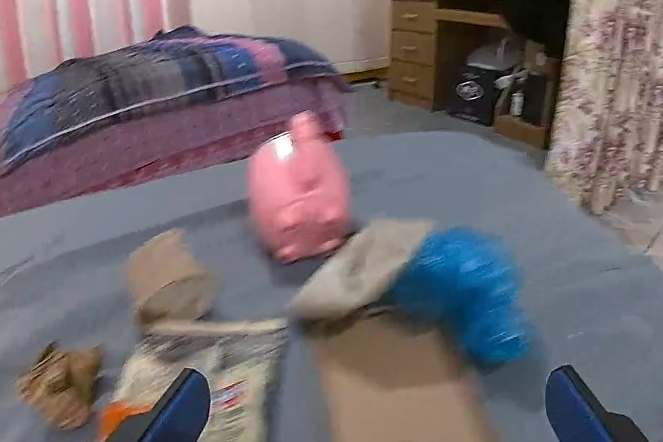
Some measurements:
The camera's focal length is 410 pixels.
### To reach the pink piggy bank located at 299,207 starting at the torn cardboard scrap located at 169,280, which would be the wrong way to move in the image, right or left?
Left

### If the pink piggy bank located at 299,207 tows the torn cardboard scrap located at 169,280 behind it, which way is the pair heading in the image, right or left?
Right

